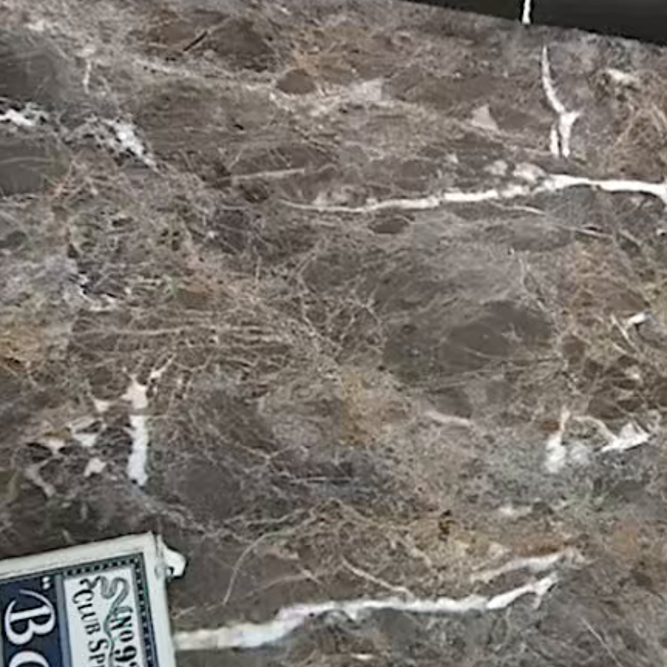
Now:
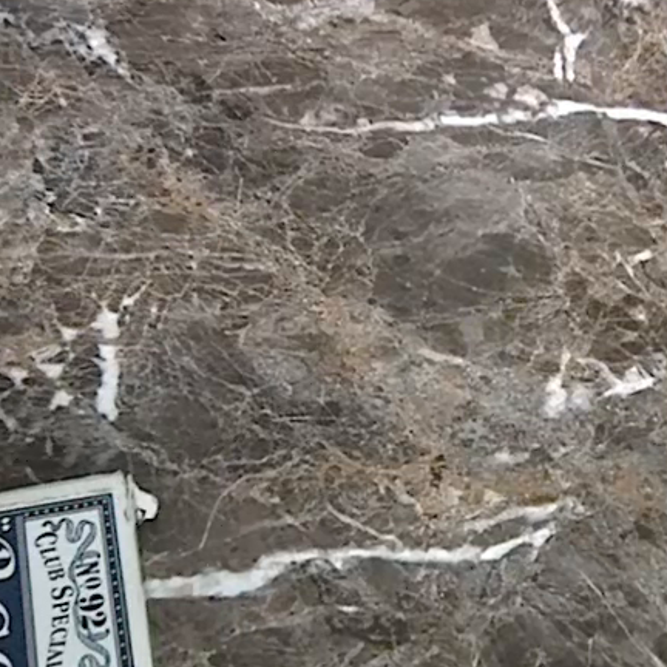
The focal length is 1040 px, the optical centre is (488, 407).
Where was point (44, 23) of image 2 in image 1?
[76, 119]
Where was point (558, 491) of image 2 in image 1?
[559, 542]
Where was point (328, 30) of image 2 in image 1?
[338, 116]
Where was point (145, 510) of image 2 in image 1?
[174, 567]
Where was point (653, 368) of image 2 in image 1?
[648, 424]
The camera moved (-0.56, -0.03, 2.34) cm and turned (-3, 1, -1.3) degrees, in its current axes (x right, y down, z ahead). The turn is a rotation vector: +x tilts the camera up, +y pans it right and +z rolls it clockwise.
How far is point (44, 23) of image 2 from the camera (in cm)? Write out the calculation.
Match in image 1: (76, 119)
Lens distortion: small, but non-square pixels can throw off triangulation
Depth by eye ≈ 39.6 cm
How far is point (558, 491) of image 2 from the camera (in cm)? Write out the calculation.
Match in image 1: (559, 542)
Lens distortion: small, but non-square pixels can throw off triangulation
Depth by eye ≈ 34.2 cm
